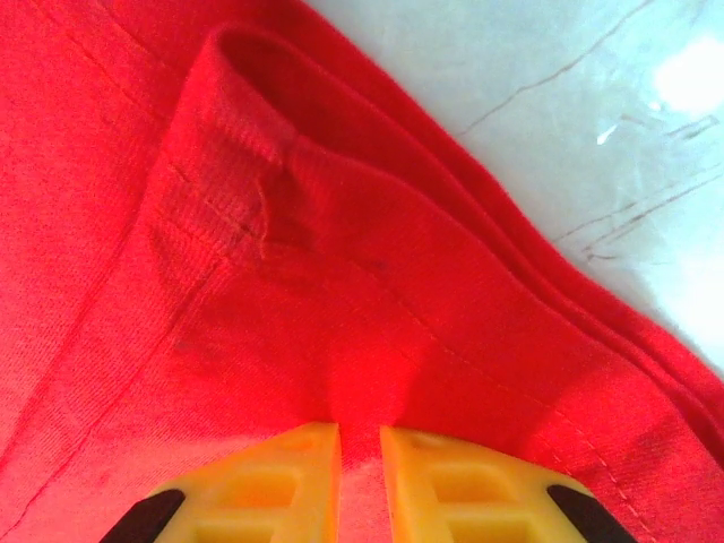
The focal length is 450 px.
Prompt: Would you say the spot at pixel (704, 248) lies more than 0.03 meters from where the camera is? Write 1 for yes and 0 for no.
Response: 1

Prompt: depth of the spot at pixel (153, 372)
(in metres)
Response: approx. 0.075 meters

Prompt: How far does the camera sit from the spot at pixel (62, 429), in metres?
Response: approx. 0.087 meters

Prompt: Give me the direct distance from the spot at pixel (704, 248) to the spot at pixel (174, 369). (in metres)
Response: approx. 0.080 meters

